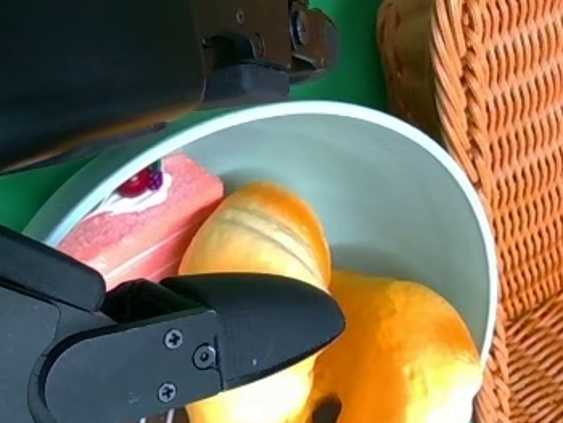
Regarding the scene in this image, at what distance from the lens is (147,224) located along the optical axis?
23.0 cm

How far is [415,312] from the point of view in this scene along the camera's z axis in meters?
0.24

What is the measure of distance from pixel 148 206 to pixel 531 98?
222 mm

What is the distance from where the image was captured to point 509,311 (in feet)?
1.31

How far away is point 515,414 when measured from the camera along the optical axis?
36.9cm

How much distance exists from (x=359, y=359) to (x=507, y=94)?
0.556 ft

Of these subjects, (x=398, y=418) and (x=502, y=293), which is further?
(x=502, y=293)

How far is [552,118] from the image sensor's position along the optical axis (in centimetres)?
36.2

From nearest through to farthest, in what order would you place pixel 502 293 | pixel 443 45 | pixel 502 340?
pixel 443 45, pixel 502 340, pixel 502 293

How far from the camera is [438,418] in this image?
0.756 feet

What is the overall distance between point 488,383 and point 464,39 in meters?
0.15

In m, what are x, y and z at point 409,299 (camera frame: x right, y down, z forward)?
(0.048, 0.034, 0.243)

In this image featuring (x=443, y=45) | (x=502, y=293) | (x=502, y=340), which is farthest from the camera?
(x=502, y=293)

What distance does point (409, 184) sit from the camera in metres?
0.25

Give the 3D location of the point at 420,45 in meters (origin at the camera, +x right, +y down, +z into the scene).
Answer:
(0.054, -0.065, 0.263)

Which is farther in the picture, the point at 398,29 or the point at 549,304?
the point at 549,304

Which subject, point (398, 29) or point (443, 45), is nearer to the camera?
point (443, 45)

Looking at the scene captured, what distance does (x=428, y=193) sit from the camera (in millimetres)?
246

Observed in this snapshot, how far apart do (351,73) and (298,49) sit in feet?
0.48

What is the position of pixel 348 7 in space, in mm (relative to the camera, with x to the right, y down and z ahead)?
(28, -89, 291)

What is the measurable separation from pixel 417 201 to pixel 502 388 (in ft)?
0.34

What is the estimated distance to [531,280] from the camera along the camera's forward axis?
401 mm

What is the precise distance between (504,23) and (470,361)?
0.563 ft
